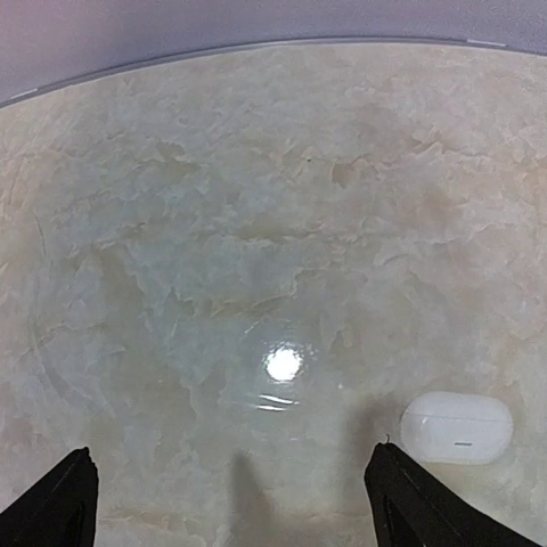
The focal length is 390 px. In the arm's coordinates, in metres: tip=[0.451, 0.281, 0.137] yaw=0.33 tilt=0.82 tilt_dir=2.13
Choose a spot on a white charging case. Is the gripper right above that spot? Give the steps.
White charging case: pixel (456, 427)
Where the gripper would land: (284, 438)
Gap right in the picture ≈ 0.094 m
Gap up in the picture ≈ -0.003 m
Picture right, in the arm's axes = (cos(yaw), sin(yaw)) = (cos(0.33), sin(0.33)) = (0.946, 0.324)
Picture up, in the arm's axes = (-sin(yaw), cos(yaw)) = (-0.324, 0.946)
Move = gap right × picture right + gap up × picture up = 0.094 × (0.946, 0.324) + (-0.003) × (-0.324, 0.946) = (0.090, 0.028) m
Target = tip + move = (0.451, 0.281) + (0.090, 0.028) = (0.541, 0.309) m
Length of the move = √(0.090² + 0.028²) = 0.094 m
Lined up (within 0.02 m)? 0.094 ≥ 0.02, so no
